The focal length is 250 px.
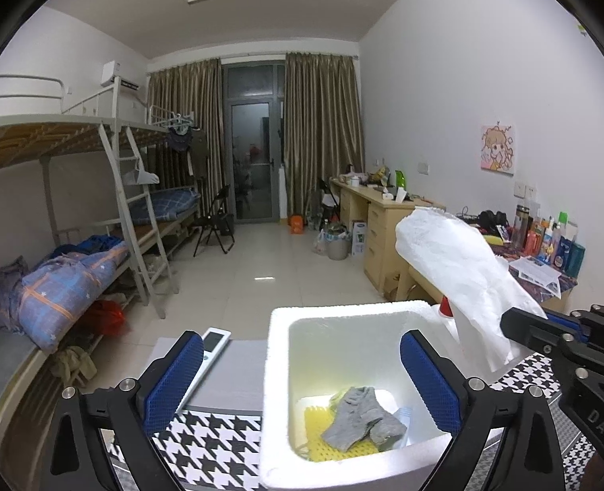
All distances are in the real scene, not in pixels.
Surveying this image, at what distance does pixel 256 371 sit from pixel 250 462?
0.157 metres

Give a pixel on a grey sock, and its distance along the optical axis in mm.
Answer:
(360, 418), 198 mm

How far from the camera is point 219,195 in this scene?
2.508 metres

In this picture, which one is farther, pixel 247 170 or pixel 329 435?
pixel 247 170

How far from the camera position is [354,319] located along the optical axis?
0.766 ft

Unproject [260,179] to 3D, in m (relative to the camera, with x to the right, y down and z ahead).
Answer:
(-0.643, -1.025, 3.686)

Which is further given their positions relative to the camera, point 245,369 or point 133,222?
point 133,222

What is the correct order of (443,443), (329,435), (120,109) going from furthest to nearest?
(120,109)
(329,435)
(443,443)

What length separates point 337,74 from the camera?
3043mm

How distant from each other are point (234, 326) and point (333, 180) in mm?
2356

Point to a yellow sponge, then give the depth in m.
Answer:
(315, 422), 0.229 m

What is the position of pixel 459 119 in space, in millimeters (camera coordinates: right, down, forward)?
(1165, -959, 1362)

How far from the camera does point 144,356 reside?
118.9cm

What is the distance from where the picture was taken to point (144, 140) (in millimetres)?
2275

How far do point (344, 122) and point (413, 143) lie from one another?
1548 mm

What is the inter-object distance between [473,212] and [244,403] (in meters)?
1.749

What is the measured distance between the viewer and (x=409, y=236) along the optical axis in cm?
16.7

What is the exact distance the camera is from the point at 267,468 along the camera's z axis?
93 millimetres

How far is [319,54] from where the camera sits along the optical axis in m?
2.902
